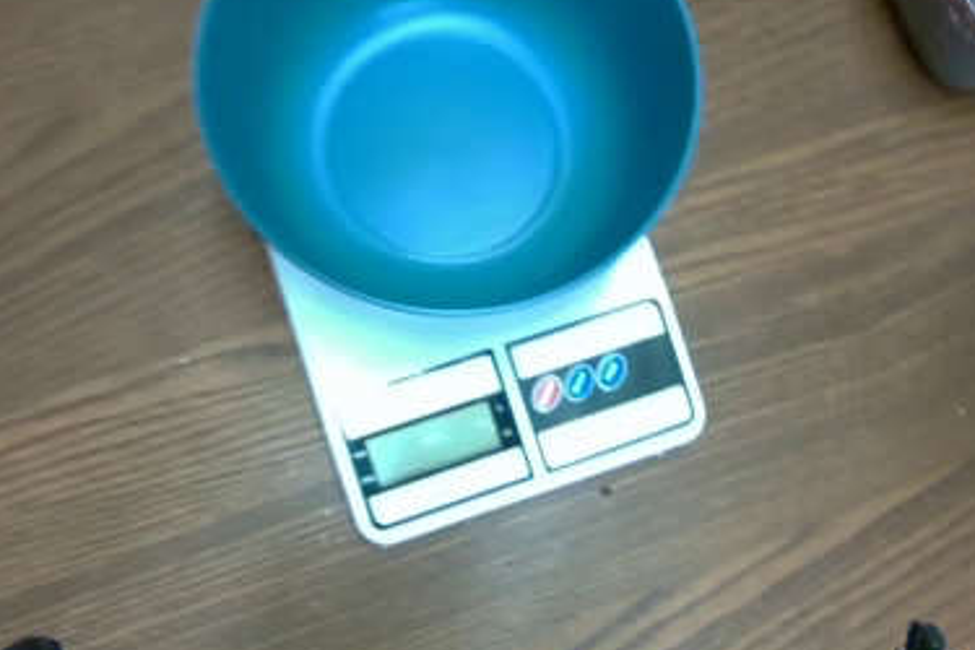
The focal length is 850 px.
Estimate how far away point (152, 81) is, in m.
0.37
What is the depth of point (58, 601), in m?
0.34
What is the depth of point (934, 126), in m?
0.40
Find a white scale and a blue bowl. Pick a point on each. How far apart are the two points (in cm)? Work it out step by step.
White scale: pixel (482, 409), depth ≈ 34.4 cm
Blue bowl: pixel (448, 89), depth ≈ 34.2 cm
Offset across the image ≈ 13.0 cm
Depth offset = 34.4 - 34.2 = 0.2 cm
Straight-line distance = sqrt(offset across the image^2 + depth offset^2) = sqrt(13.0^2 + 0.2^2) = 13.0 cm
